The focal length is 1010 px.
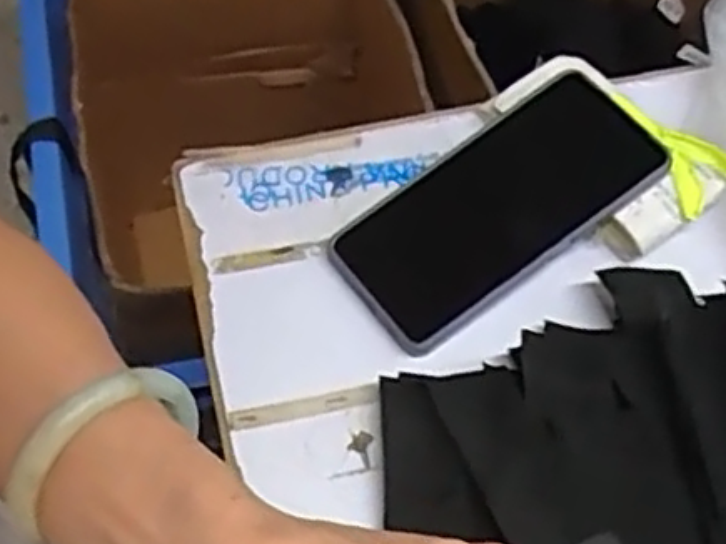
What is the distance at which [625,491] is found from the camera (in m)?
0.410

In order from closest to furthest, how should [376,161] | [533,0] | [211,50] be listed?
[376,161] → [211,50] → [533,0]

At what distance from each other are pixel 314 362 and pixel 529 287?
11.7 cm

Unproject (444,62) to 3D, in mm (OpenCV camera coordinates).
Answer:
(77, -198, 957)

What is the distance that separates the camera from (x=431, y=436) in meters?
0.453

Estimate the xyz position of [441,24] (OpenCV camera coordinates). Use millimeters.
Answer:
(73, -232, 949)

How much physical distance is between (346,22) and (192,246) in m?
0.674

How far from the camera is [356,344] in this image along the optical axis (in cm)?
51.1

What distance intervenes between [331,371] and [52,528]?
0.785 ft

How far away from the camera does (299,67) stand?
1200 mm

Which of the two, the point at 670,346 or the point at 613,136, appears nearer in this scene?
the point at 670,346

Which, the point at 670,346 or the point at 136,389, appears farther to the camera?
the point at 670,346

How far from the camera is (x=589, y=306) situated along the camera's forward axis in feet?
1.677

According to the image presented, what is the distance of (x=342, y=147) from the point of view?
1.817 feet

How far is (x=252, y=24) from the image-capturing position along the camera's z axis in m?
1.154

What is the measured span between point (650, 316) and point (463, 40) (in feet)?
1.638

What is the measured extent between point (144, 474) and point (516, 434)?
0.200 meters

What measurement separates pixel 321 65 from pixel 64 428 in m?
0.944

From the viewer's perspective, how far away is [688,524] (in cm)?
39.6

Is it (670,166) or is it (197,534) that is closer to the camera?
(197,534)

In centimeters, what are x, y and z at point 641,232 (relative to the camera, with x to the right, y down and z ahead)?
(14.0, -2.0, 51.7)

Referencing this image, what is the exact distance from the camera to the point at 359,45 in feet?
3.768

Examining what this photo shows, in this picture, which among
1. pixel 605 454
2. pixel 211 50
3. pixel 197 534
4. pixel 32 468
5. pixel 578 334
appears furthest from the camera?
pixel 211 50
